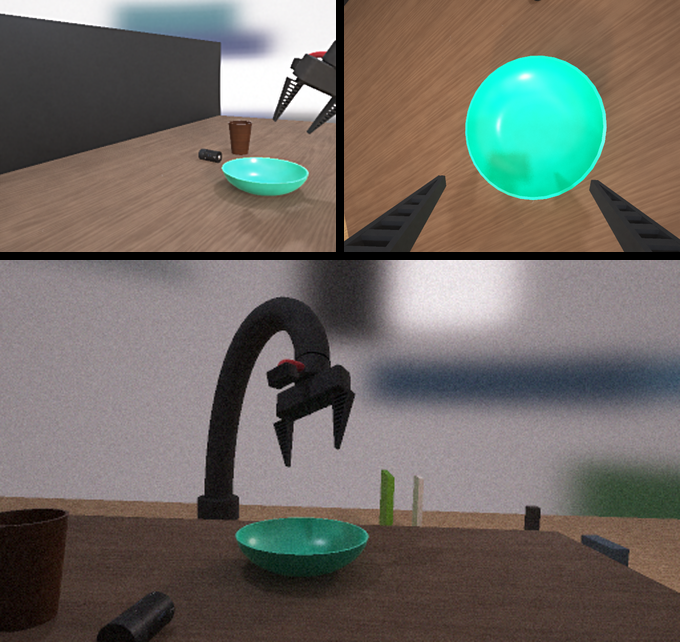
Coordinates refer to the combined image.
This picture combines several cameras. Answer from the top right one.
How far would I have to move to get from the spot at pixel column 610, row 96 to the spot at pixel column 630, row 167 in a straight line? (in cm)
9.0 cm
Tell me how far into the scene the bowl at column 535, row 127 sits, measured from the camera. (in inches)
9.7 in
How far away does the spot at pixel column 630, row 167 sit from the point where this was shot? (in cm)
20.4 cm
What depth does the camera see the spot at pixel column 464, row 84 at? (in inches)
12.1 in
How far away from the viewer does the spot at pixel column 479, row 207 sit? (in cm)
26.9 cm
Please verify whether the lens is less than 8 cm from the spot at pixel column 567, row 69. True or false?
false
